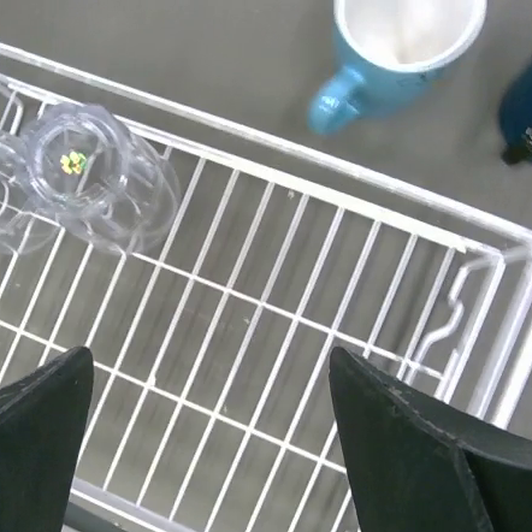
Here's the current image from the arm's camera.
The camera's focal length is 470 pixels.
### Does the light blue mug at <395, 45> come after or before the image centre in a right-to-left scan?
before

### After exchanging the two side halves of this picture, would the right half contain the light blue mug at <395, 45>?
no

